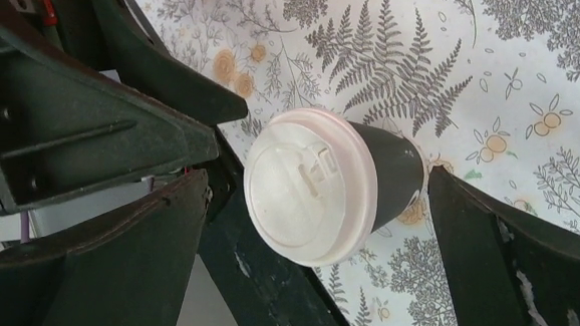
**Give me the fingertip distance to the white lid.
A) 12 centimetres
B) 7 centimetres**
B) 7 centimetres

